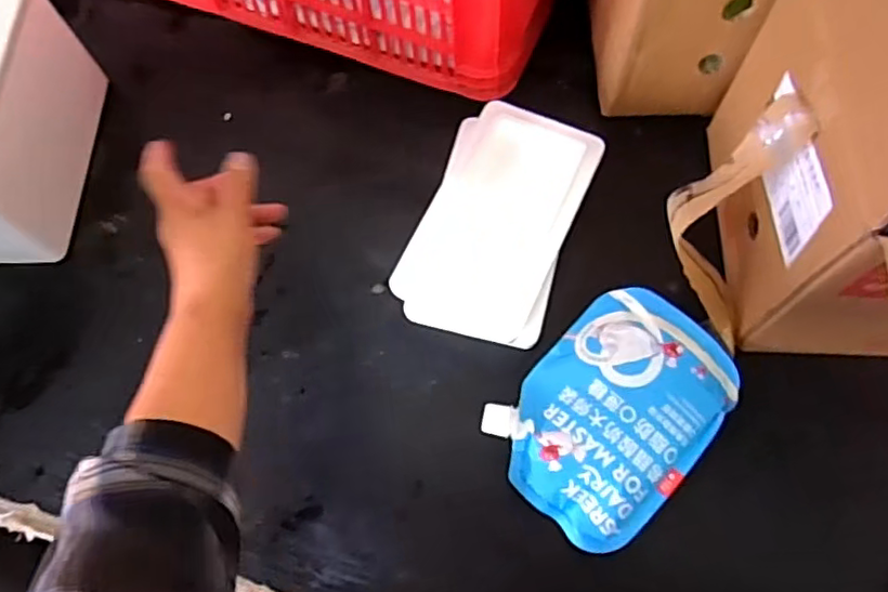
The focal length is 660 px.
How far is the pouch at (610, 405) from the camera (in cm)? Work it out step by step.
Opposite edges: (699, 325), (530, 505)
Actual size ≈ 21.1 cm
Apparent size = √((699 - 530)² + (505 - 325)²) = 247 px
Distance = focal length · actual size / apparent size = 660 · 21.1 / 247 = 56.4 cm
